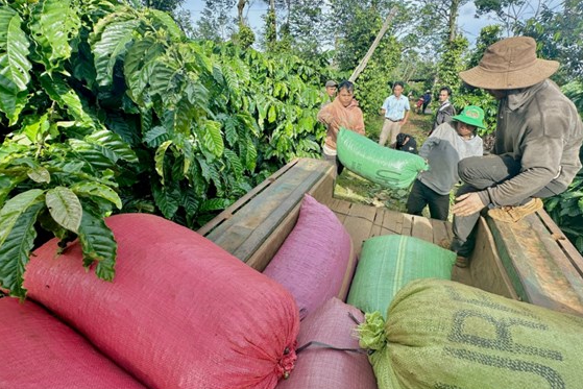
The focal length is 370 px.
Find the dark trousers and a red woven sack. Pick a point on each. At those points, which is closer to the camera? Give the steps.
Dark trousers: pixel (481, 181), depth ≈ 186.2 cm
Red woven sack: pixel (314, 258), depth ≈ 151.8 cm
Compare the depths: 151.8 < 186.2
Closer: red woven sack
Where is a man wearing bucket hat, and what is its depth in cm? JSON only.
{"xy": [518, 141], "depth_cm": 167.0}
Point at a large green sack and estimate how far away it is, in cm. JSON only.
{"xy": [394, 269], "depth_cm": 162.5}
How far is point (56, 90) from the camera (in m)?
1.227
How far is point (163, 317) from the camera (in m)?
0.917
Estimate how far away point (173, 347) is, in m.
0.890
